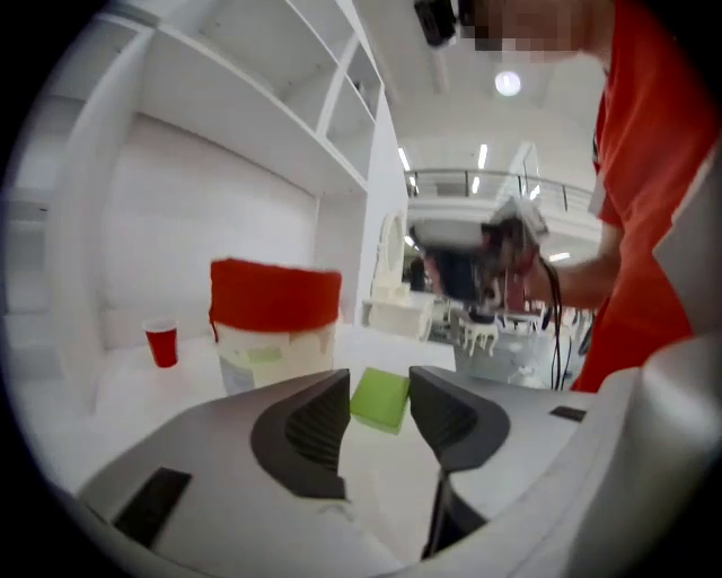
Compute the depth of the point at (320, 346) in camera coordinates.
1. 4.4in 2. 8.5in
2

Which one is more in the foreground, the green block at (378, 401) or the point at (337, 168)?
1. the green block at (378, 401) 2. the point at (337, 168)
1

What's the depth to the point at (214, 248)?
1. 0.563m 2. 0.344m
2

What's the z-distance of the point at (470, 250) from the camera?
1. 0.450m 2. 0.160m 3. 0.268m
2

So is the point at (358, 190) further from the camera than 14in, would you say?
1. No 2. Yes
2

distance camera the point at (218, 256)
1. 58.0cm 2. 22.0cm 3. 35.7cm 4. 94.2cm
3

